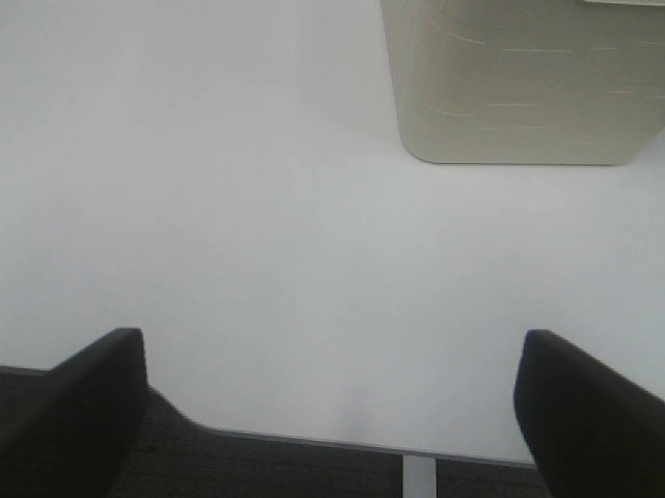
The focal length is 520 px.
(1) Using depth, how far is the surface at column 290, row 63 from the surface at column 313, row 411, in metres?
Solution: 0.326 m
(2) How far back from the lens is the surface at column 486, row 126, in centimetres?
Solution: 38.2 cm
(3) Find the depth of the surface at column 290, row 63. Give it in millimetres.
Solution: 500 mm
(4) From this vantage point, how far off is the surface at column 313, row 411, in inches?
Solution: 12.7 in
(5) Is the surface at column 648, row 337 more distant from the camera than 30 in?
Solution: no
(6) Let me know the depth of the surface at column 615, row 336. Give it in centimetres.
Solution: 35.7 cm
